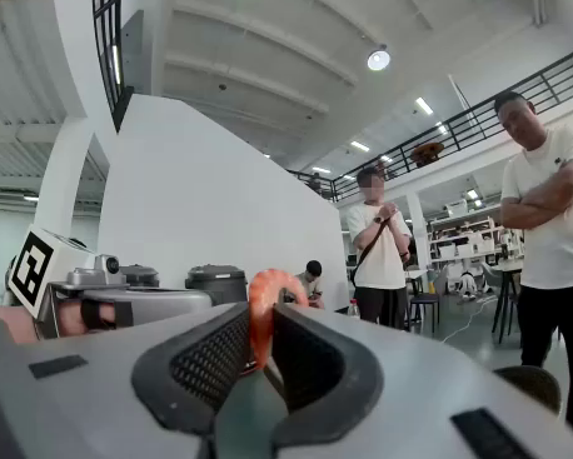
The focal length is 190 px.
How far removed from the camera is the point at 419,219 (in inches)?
144.60

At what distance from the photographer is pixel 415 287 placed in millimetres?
2419

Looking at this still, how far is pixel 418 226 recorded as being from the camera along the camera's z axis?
12.087ft

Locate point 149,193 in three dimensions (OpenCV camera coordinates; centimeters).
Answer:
(-153.6, -38.1, 177.8)

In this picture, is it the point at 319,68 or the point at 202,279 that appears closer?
the point at 202,279

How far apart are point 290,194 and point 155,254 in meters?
2.04

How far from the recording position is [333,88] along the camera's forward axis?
173.59 inches

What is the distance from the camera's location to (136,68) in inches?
101.01

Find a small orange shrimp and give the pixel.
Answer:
(262, 297)

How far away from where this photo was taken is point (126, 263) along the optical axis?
156.0cm

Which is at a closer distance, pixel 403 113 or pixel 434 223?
pixel 434 223

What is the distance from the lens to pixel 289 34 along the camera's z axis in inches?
113.53

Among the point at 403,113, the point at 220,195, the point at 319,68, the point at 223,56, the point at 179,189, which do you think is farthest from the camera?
the point at 403,113

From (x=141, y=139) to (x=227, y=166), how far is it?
1.17 metres

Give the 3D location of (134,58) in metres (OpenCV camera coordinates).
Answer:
(-3.234, -3.666, 2.319)

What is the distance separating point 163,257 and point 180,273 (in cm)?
25.8

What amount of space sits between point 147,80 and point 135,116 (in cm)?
164.4

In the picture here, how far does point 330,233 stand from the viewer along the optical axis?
3265 millimetres
